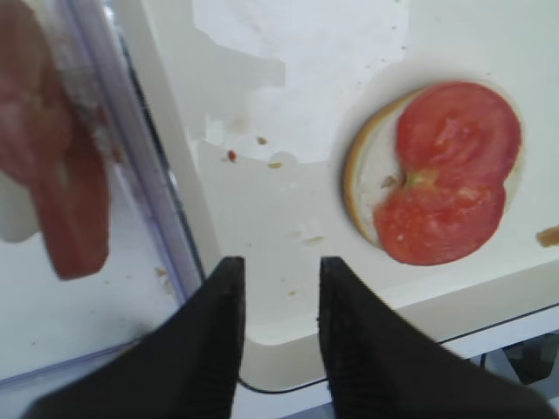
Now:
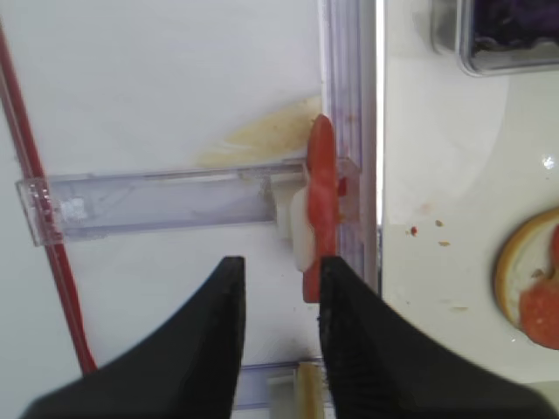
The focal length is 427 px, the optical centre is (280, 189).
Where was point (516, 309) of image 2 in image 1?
[372, 228]
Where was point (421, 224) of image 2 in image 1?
[239, 146]
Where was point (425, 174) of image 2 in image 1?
[225, 76]
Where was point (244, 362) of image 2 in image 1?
[65, 357]
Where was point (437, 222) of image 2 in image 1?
[258, 139]
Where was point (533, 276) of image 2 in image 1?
[384, 186]
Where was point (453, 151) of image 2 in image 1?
[253, 38]
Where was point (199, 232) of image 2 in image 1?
out of view
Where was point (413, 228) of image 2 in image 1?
[230, 152]
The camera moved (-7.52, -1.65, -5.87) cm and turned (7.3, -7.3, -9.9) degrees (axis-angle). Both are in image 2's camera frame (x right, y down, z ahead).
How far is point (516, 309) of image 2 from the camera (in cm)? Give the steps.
In image 1: (372, 228)
Lens distortion: small
Corrected for the turn = (372, 228) rotated by (-7.3, 7.3, 9.9) degrees = (420, 307)
Disparity in x = 420 - 516 = -96 px
Pixels from centre = 420 - 280 = 140 px
Depth = (focal length * move right - pixels from centre * move ahead) / disparity = (427 * (-7.52) - 140 * (-5.87)) / (-96) = (-3211.04 - (-821.8)) / (-96) = -2389.24 / (-96) = 24.9 cm
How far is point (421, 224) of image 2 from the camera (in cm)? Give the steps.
In image 1: (239, 146)
Lens distortion: small
Corrected for the turn = (239, 146) rotated by (-7.3, 7.3, 9.9) degrees = (297, 199)
Disparity in x = 297 - 421 = -124 px
Pixels from centre = 297 - 280 = 17 px
Depth = (focal length * move right - pixels from centre * move ahead) / disparity = (427 * (-7.52) - 17 * (-5.87)) / (-124) = (-3211.04 - (-99.79)) / (-124) = -3111.25 / (-124) = 25.1 cm
